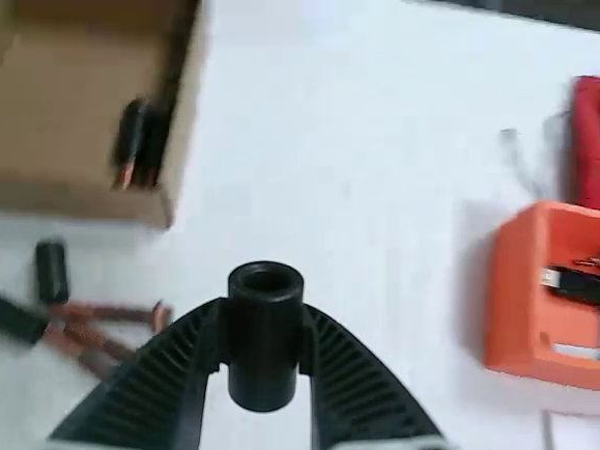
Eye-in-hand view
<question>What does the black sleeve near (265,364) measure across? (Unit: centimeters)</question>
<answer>Looks like 2.3cm.</answer>
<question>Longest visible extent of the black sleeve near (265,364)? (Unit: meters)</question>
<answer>Probably 0.044m.</answer>
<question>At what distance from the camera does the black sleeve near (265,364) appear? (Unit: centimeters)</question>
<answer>Roughly 13.1cm.</answer>
